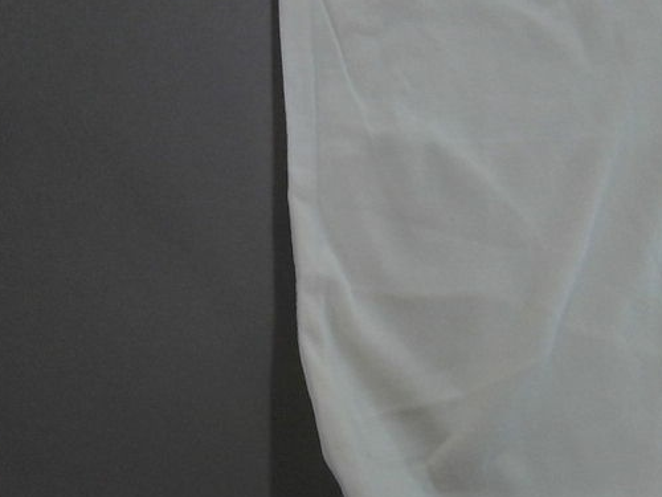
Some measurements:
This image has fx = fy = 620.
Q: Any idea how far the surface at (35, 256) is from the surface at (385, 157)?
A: Around 108 mm
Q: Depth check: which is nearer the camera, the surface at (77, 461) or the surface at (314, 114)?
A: The surface at (77, 461)
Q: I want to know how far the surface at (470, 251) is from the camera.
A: Around 200 mm
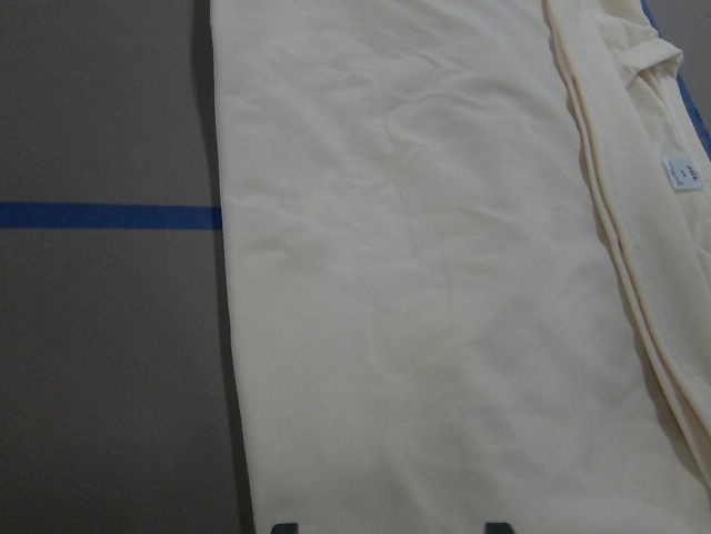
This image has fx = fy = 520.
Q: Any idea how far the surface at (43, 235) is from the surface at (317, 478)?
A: Around 123 mm
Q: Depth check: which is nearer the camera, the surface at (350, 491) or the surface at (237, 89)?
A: The surface at (350, 491)
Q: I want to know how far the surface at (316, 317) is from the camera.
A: Around 190 mm
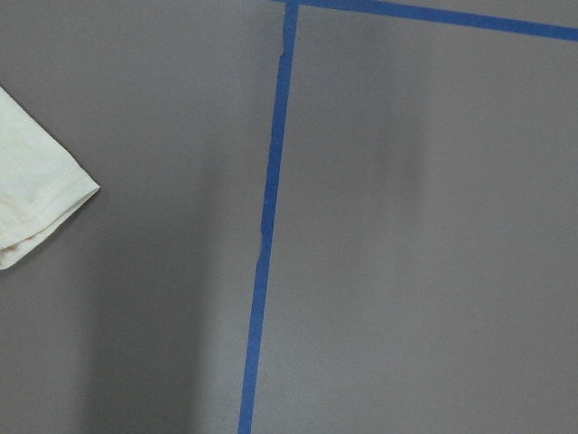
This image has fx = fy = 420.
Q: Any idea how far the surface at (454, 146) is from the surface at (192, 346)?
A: Around 255 mm
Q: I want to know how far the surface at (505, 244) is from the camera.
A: Around 329 mm
